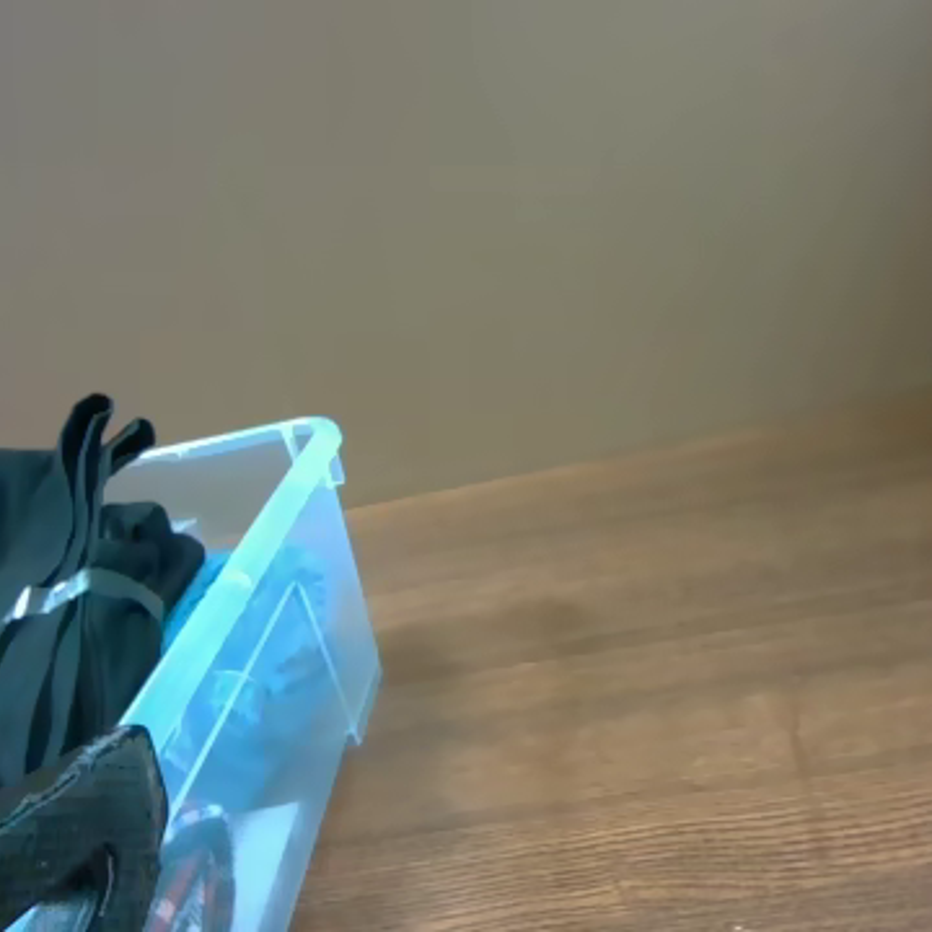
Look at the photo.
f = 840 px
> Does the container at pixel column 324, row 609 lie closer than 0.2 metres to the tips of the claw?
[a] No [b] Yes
a
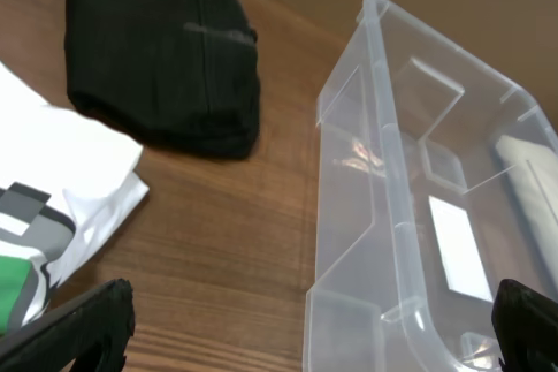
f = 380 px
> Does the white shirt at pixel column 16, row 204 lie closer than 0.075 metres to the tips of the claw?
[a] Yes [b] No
b
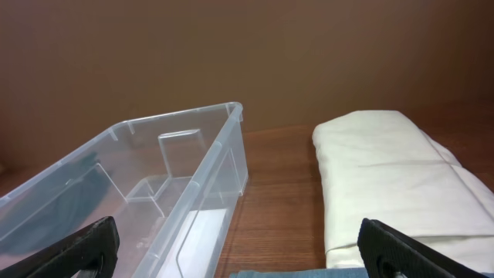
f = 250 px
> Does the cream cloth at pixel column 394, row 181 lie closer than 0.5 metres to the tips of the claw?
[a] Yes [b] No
a
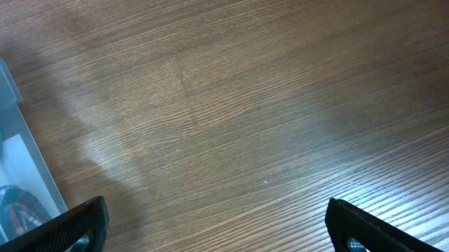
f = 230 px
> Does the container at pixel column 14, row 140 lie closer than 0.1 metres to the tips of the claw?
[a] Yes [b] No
b
